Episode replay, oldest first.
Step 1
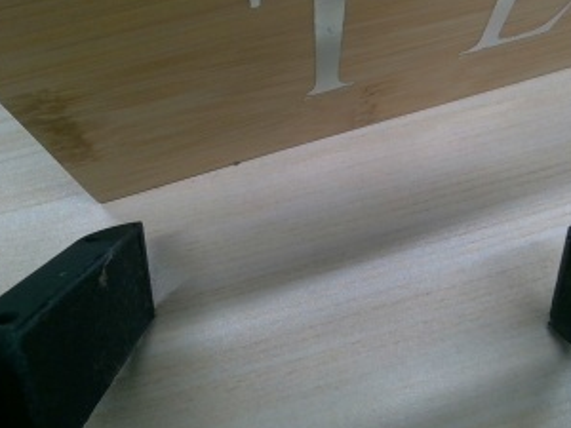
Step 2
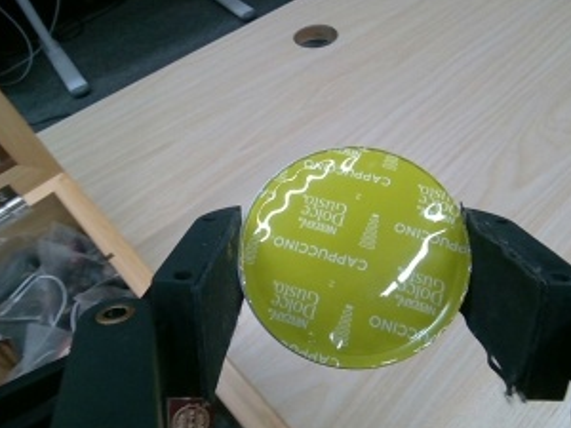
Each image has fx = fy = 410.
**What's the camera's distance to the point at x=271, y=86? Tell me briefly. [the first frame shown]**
Estimated at 3.7 inches.

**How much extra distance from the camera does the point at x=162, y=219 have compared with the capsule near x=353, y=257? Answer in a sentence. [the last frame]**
My estimate is 9.5 inches.

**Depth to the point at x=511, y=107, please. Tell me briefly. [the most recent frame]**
Around 13.8 inches.

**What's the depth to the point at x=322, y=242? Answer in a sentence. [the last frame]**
The camera is 3.3 inches from the point at x=322, y=242.

